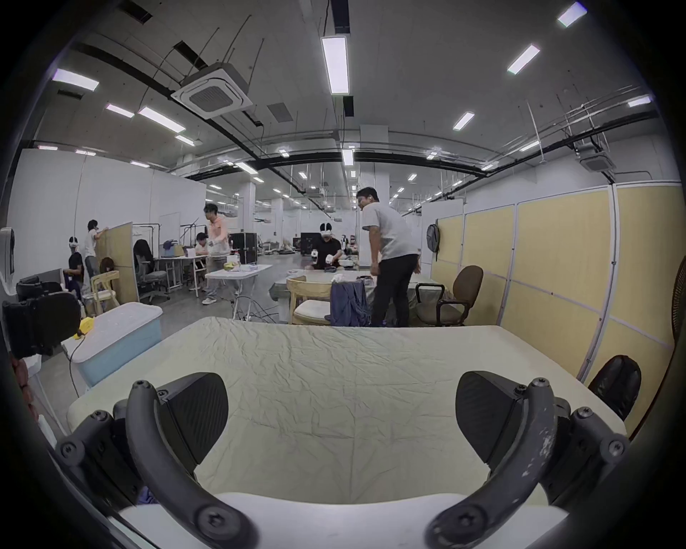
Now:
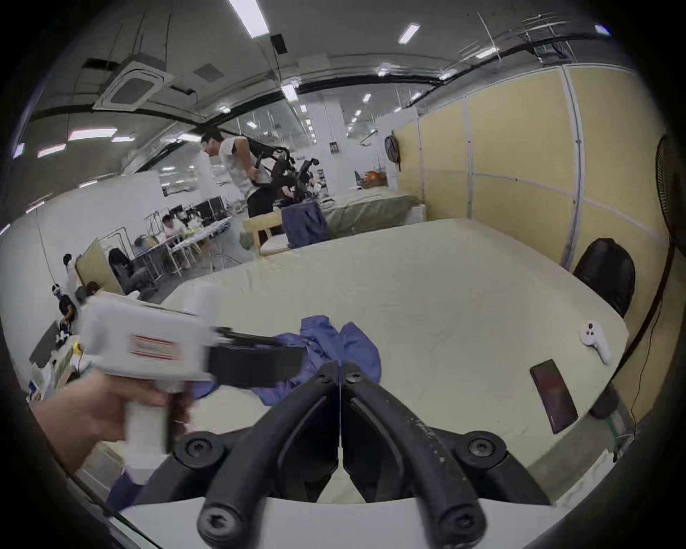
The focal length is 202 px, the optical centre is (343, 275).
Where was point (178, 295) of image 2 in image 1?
[203, 331]
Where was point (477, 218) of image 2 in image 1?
[509, 327]
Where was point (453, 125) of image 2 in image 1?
[500, 229]
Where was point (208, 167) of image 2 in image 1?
[252, 201]
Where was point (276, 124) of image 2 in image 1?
[324, 182]
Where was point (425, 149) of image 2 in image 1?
[466, 246]
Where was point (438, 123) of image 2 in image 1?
[485, 223]
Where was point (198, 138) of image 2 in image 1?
[253, 171]
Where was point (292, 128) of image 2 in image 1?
[337, 189]
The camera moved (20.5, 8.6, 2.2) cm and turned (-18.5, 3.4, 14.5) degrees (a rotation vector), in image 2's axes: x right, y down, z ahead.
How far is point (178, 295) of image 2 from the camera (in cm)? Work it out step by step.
Same point in image 1: (203, 331)
Lens distortion: too large to triangulate
Estimated depth ≈ 97.8 cm
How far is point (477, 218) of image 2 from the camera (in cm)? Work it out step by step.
Same point in image 1: (509, 327)
Lens distortion: too large to triangulate
Estimated depth ≈ 138.5 cm
